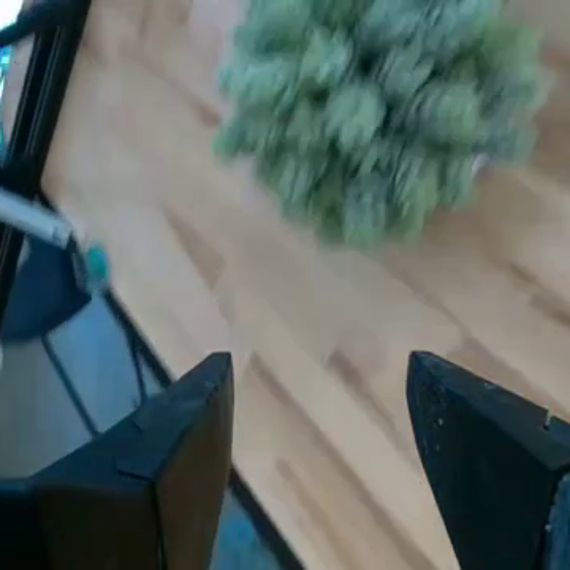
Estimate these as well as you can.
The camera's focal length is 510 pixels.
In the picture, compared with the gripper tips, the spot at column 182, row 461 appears lower.
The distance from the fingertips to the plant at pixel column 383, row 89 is 13 cm.
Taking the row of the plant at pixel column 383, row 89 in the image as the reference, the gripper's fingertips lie below it.
